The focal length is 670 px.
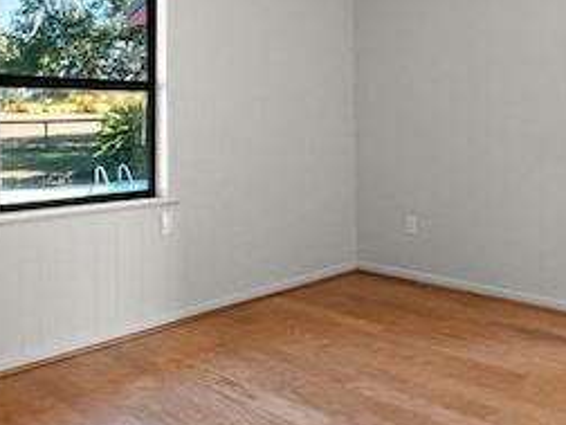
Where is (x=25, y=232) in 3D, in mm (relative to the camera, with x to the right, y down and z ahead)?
(-1205, 79, 3267)

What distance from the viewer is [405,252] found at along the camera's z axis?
4.81 metres

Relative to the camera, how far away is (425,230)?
15.3 ft

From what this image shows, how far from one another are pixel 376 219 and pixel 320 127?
0.82m

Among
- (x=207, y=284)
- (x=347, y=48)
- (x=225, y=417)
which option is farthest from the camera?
(x=347, y=48)

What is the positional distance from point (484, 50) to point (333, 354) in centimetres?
217

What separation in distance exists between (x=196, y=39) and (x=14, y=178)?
4.19ft

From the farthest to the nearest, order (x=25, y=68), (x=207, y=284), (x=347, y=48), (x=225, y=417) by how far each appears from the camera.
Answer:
1. (x=347, y=48)
2. (x=207, y=284)
3. (x=25, y=68)
4. (x=225, y=417)

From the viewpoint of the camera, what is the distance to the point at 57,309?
342 centimetres

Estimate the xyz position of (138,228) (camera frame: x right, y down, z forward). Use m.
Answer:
(-0.78, 0.07, 3.72)

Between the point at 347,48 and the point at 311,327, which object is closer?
the point at 311,327

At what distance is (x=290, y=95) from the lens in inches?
176

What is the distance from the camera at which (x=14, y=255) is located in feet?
10.7

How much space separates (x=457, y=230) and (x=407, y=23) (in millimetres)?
1478

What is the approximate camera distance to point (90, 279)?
3538mm

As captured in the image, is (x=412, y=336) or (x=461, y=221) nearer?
(x=412, y=336)

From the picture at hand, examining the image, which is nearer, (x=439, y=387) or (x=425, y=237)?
(x=439, y=387)

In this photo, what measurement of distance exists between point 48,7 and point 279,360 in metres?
2.08

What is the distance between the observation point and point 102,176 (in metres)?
3.66

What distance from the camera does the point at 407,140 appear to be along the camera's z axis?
4683 mm

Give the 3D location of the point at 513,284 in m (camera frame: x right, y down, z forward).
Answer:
(1.46, 0.44, 4.22)

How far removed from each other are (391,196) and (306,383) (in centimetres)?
209

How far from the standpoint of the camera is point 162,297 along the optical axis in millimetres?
3875
